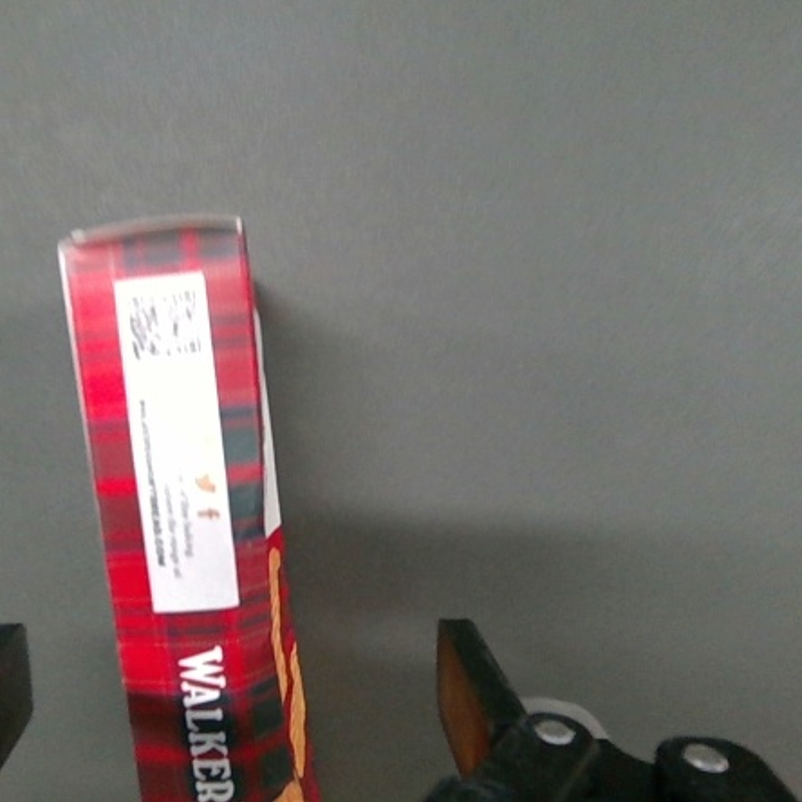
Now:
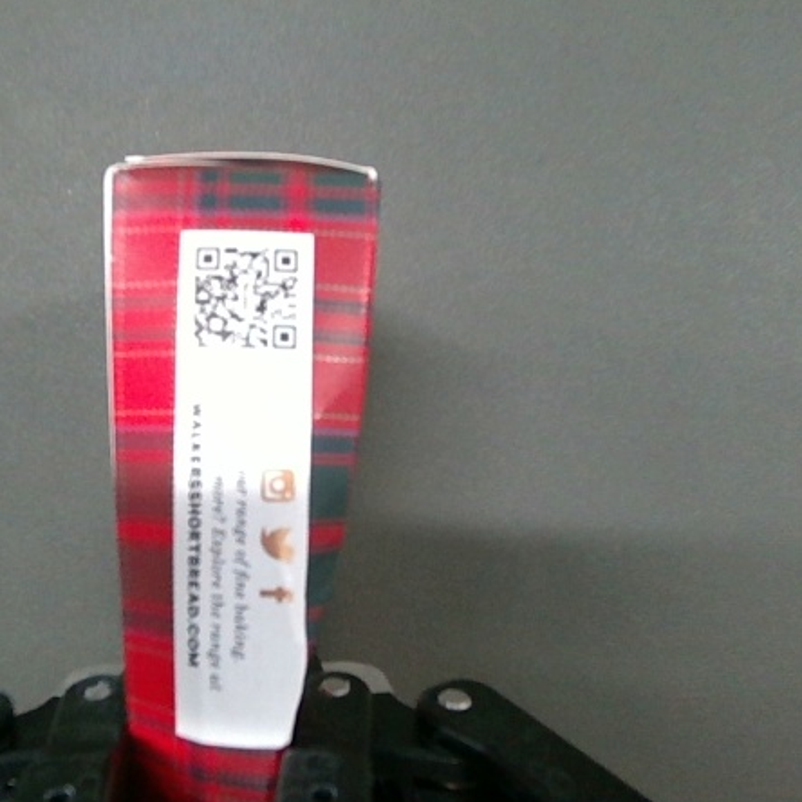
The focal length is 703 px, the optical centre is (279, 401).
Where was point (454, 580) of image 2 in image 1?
[410, 525]
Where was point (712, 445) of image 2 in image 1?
[623, 420]
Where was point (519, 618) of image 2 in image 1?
[462, 556]
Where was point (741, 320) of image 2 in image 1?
[650, 320]
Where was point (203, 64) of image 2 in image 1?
[216, 93]
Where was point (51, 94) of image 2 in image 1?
[89, 114]
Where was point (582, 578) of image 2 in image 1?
[514, 526]
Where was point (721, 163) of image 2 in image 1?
[639, 190]
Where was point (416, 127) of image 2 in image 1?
[391, 152]
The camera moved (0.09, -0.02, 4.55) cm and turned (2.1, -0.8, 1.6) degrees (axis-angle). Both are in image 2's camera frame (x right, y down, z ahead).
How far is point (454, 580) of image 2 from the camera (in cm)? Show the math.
Same point in image 1: (410, 525)
Lens distortion: small
Corrected for the turn = (410, 525) rotated by (-2.1, 0.8, -1.6) degrees = (425, 548)
Disparity in y = 548 − 580 = -32 px
Pixels from centre = 548 − 401 = 147 px
Depth = (focal length × move down − pixels from centre × move ahead) / disparity = (703 × (-0.02) − 147 × 4.55) / (-32) = (-14.06 − 668.85) / (-32) = -682.91 / (-32) = 21.3 cm
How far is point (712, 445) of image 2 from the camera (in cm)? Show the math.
Same point in image 1: (623, 420)
Lens distortion: small
Corrected for the turn = (623, 420) rotated by (-2.1, 0.8, -1.6) degrees = (637, 436)
Disparity in x = 637 − 712 = -75 px
Pixels from centre = 637 − 279 = 358 px
Depth = (focal length × move right − pixels from centre × move ahead) / disparity = (703 × 0.09 − 358 × 4.55) / (-75) = (63.27 − 1628.9) / (-75) = -1565.63 / (-75) = 20.9 cm
